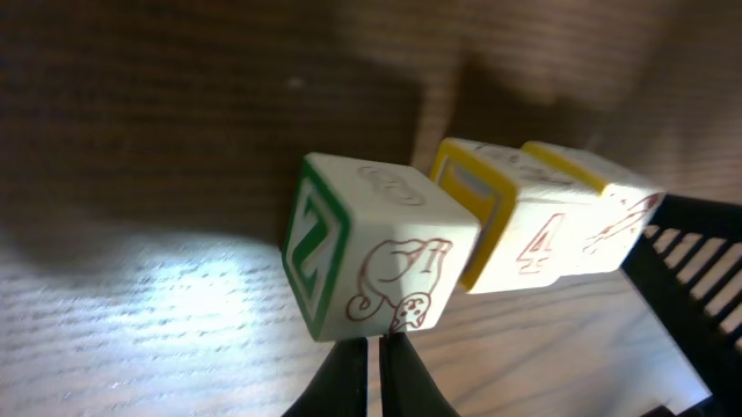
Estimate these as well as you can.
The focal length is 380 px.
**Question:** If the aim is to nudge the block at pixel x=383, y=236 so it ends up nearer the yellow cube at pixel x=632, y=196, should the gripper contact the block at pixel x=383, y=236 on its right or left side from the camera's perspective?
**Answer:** left

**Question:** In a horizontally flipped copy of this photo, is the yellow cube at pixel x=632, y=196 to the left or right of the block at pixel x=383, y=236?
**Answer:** left

